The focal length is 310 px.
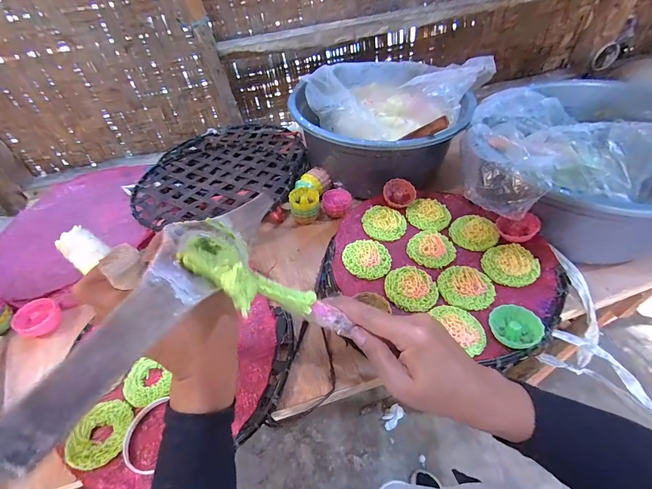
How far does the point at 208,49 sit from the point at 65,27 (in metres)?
0.358

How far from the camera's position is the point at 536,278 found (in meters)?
0.477

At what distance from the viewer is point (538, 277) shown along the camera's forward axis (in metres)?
0.478

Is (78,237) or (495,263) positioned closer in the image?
(78,237)

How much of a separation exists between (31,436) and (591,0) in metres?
1.673

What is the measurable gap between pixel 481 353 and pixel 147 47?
42.93 inches

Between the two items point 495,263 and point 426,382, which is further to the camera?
point 495,263

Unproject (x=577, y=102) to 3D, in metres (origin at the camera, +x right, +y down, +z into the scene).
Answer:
(0.578, -0.325, 0.717)

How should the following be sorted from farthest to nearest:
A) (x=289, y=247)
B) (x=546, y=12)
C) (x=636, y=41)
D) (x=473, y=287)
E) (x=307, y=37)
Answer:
(x=636, y=41), (x=546, y=12), (x=307, y=37), (x=289, y=247), (x=473, y=287)

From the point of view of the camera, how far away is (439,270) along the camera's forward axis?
513 mm

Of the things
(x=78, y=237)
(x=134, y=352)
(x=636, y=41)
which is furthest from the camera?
(x=636, y=41)

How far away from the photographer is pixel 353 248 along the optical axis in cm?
53.6

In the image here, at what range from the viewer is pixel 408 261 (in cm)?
52.7

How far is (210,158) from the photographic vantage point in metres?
0.803

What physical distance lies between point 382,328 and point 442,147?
0.610m

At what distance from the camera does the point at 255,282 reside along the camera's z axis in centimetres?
23.3

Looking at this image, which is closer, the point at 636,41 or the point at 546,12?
the point at 546,12

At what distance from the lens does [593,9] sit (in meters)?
1.087

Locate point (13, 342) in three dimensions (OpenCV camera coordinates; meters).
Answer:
(-0.542, 0.171, 0.542)

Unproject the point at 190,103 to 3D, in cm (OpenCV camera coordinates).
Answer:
(-42.9, -44.5, 98.6)

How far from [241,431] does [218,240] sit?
0.979 feet

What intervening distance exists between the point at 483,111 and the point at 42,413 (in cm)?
71.8

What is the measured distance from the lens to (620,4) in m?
1.050
